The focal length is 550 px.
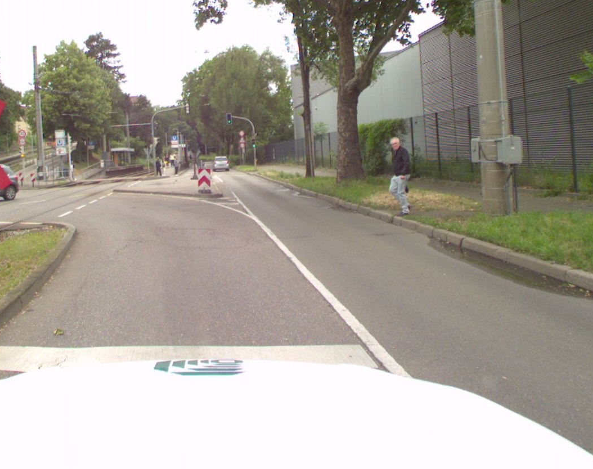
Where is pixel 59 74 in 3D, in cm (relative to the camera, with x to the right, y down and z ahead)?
(-2465, -1616, 5156)

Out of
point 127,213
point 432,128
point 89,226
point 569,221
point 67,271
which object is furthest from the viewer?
point 432,128

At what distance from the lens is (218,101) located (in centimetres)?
6574

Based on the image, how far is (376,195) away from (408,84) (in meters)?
18.5

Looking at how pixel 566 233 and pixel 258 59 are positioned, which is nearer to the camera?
pixel 566 233

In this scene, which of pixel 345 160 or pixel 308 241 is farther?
pixel 345 160

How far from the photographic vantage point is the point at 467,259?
8.96 metres

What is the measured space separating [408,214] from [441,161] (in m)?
9.88

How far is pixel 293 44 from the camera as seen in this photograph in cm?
2847

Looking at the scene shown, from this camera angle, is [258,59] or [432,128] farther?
[258,59]

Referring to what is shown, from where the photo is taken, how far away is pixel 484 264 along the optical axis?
8.51m

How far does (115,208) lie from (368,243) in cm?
929

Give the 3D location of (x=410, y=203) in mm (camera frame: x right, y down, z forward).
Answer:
(2485, -756, 13303)

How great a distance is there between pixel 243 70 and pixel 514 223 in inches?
2374

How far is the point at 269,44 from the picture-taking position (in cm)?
7284

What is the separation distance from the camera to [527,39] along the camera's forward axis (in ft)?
67.7

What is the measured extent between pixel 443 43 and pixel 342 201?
1364cm

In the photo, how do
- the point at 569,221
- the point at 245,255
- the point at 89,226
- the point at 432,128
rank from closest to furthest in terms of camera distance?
the point at 245,255 < the point at 569,221 < the point at 89,226 < the point at 432,128

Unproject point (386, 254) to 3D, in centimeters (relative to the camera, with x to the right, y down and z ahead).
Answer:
(129, 27, 896)

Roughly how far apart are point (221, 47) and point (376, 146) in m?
50.8

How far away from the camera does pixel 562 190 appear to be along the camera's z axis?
14.9 m

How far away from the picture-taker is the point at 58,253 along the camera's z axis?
303 inches

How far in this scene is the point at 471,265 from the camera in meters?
8.38
